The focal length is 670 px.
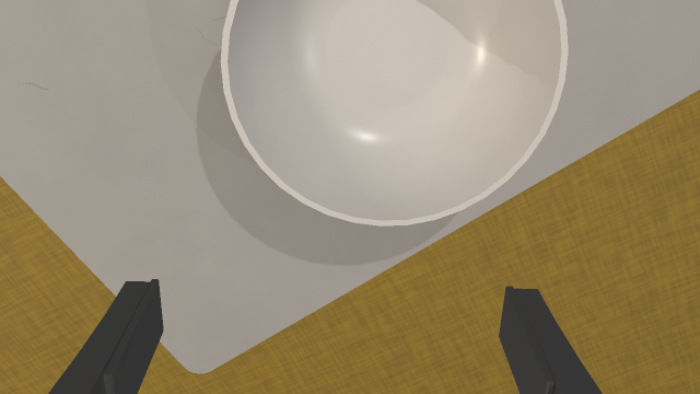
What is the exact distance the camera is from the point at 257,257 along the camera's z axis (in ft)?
1.264

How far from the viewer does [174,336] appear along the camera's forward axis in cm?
40.6

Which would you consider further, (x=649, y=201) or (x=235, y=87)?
(x=649, y=201)

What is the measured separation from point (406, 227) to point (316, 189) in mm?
77

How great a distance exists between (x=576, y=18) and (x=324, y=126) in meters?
0.138

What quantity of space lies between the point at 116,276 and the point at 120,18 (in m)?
0.149

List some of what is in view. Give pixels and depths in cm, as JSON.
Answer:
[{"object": "bowl", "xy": [393, 99], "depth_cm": 34.4}]

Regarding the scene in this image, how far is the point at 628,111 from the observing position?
355mm

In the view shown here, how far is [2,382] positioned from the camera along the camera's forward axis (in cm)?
41.7

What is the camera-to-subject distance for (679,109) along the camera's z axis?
0.356m

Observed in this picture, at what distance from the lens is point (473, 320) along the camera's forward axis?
0.408 m

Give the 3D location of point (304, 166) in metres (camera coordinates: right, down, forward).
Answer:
(-0.022, -0.015, 0.327)

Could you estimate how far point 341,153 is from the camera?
34.1 centimetres

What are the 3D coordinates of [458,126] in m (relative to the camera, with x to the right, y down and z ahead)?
(0.056, -0.036, 0.340)

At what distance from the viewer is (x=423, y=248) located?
38.7cm

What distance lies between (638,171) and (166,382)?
31.0cm

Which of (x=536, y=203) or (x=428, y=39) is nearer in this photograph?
(x=428, y=39)

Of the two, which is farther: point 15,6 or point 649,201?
point 649,201
